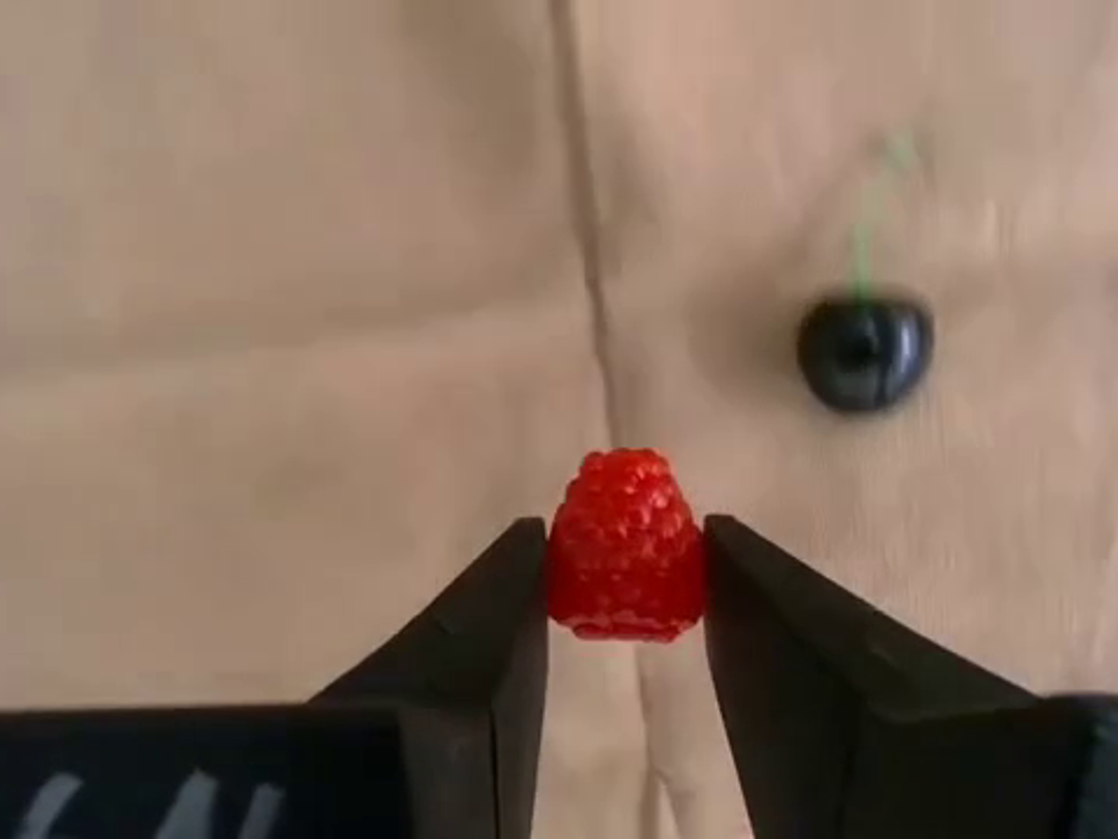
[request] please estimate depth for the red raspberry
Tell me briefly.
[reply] About 97 millimeters.
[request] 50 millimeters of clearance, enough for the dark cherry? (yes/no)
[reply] yes
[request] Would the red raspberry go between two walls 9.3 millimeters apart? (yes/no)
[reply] no
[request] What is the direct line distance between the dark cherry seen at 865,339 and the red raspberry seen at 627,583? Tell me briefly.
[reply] Best guess: 70 millimeters.
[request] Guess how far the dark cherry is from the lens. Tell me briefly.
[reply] 135 millimeters, roughly.
